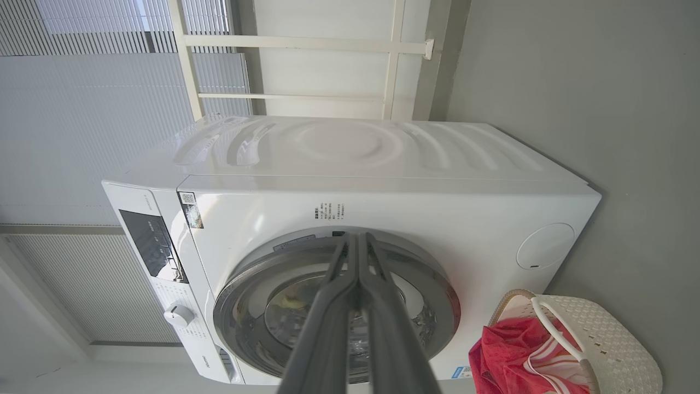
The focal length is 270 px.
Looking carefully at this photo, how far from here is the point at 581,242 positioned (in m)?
0.459

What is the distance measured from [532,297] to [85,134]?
1.659m

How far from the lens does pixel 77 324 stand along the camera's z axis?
1713 mm

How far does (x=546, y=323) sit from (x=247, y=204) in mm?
470

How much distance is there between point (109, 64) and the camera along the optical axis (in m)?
0.995

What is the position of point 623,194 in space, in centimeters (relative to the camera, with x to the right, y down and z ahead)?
(40.5, 0.0, 38.5)

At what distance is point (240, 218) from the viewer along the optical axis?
1.338ft

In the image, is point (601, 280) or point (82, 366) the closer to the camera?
point (601, 280)

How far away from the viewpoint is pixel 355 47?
961 millimetres

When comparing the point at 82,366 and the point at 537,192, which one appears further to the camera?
the point at 82,366

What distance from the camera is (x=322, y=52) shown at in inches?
39.08

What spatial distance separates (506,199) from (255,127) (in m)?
0.530

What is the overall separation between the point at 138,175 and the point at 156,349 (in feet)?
6.618

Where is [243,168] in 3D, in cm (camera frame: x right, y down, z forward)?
(-18.0, -4.4, 45.0)

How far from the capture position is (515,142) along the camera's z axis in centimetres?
60.2

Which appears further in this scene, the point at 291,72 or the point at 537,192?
the point at 291,72

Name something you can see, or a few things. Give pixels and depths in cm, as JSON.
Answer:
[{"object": "door", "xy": [246, 284], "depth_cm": 41.8}, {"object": "clothes", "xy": [509, 355], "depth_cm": 43.7}]

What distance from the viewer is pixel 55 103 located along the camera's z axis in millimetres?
1055
